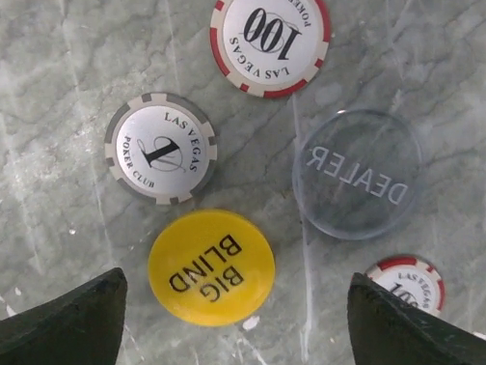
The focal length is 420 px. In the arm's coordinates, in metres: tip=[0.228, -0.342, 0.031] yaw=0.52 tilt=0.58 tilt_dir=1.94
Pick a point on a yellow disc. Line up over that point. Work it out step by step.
Yellow disc: pixel (210, 269)
Where the gripper would land: (234, 261)
Gap right in the image ≈ -0.009 m
Gap up in the image ≈ -0.004 m
Image right, in the arm's axes = (cos(yaw), sin(yaw)) = (cos(0.52), sin(0.52)) = (0.868, 0.497)
Image up, in the arm's axes = (-sin(yaw), cos(yaw)) = (-0.497, 0.868)
Move = gap right · image right + gap up · image up = -0.009 · (0.868, 0.497) + (-0.004) · (-0.497, 0.868) = (-0.006, -0.008) m
Goal = tip + move = (0.228, -0.342) + (-0.006, -0.008) = (0.222, -0.350) m
Distance to move = √((-0.006)² + (-0.008)²) = 0.010 m
Lined up before the move (within 0.02 m)? 0.010 < 0.02, so yes
